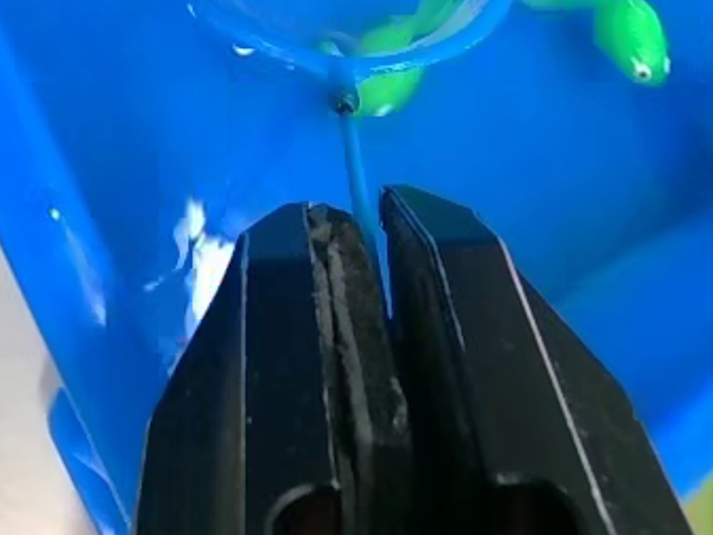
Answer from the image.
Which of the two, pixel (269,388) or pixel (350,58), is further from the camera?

pixel (350,58)

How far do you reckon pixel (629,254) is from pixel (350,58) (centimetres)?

8.9

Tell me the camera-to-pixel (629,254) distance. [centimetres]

20.9

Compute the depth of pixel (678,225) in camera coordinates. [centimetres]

21.6

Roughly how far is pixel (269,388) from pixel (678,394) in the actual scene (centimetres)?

9.6

